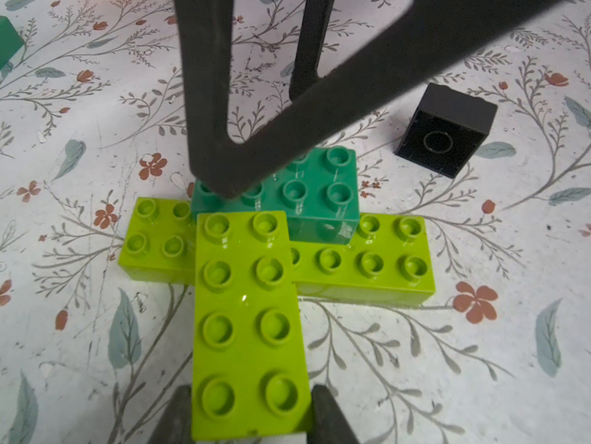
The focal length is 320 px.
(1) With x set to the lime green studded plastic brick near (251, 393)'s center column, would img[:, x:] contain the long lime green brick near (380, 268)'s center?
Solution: Yes.
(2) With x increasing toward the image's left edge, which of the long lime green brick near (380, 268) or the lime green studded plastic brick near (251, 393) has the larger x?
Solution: The lime green studded plastic brick.
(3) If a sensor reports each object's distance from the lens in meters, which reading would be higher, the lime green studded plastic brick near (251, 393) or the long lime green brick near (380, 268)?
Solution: The long lime green brick.
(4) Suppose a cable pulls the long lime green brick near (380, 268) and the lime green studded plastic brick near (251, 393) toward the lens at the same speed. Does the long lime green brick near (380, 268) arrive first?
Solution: No.
